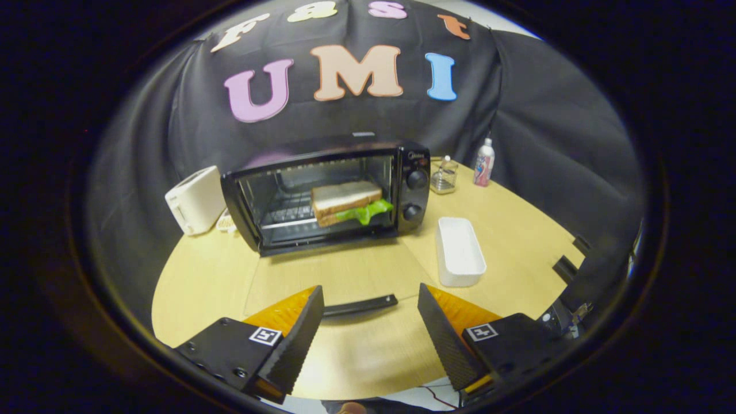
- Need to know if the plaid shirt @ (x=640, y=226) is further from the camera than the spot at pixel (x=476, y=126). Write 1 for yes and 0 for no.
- I don't see any plaid shirt in this image.
- What's the range from the camera to the black toaster oven, in cm? Answer in a sentence.
- The estimated depth of the black toaster oven from the camera is 26.9 centimetres.
- Estimate depth: the spot at pixel (x=388, y=94). Measure in cm. Answer in a sentence.
- Measured from the camera, the spot at pixel (x=388, y=94) is 58.3 centimetres away.
- please estimate depth for the small bottle @ (x=484, y=163)
Measure in cm. Answer in a sentence.
- The estimated depth of the small bottle @ (x=484, y=163) from the camera is 50.8 centimetres.
- Depth-wise, which is further back, the spot at pixel (x=455, y=106) or the spot at pixel (x=223, y=267)? Answer in a sentence.
- As for the spot at pixel (x=455, y=106) and the spot at pixel (x=223, y=267), the farther away is the spot at pixel (x=455, y=106).
